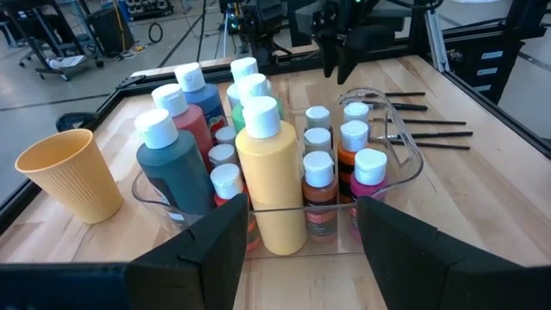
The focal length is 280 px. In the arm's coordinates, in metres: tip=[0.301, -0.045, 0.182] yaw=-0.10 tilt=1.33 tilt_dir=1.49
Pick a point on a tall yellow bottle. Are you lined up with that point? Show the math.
Tall yellow bottle: at (269, 176)
Going straight down, the gripper lands: below the image
Gap right in the image ≈ -0.023 m
Gap up in the image ≈ 0.092 m
Image right, in the arm's axes = (cos(yaw), sin(yaw)) = (cos(-0.10), sin(-0.10)) = (0.995, -0.100)
Image up, in the arm's axes = (-sin(yaw), cos(yaw)) = (0.100, 0.995)
Move = gap right · image right + gap up · image up = -0.023 · (0.995, -0.100) + 0.092 · (0.100, 0.995) = (-0.014, 0.094) m
Target = tip + move = (0.301, -0.045) + (-0.014, 0.094) = (0.287, 0.049) m
Length of the move = √((-0.014)² + 0.094²) = 0.095 m
Lined up (within 0.02 m)? 0.095 ≥ 0.02, so no
